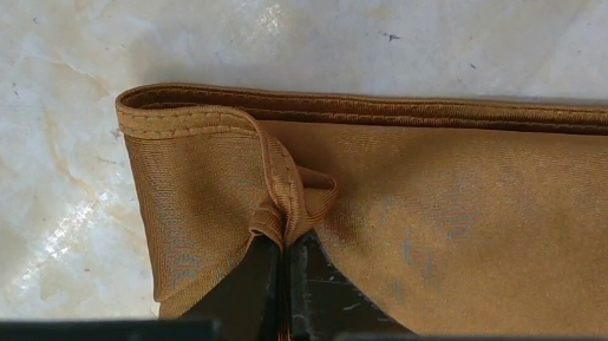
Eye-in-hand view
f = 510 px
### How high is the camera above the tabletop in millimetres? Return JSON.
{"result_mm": 139}

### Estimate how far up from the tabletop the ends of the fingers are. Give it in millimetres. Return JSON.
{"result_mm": 18}

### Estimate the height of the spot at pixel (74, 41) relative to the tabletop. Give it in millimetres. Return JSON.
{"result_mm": 0}

